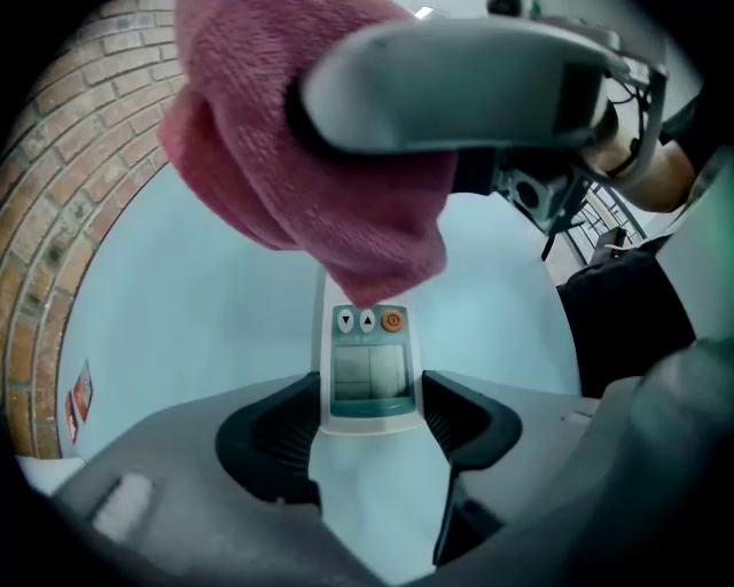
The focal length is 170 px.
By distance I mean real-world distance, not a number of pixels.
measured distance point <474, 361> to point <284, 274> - 162 mm
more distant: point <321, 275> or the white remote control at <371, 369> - point <321, 275>
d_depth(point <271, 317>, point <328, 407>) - 50 mm
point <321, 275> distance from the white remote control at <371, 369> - 86 mm
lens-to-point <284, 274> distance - 129 mm
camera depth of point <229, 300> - 113 mm
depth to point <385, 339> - 77 mm
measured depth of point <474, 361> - 115 mm
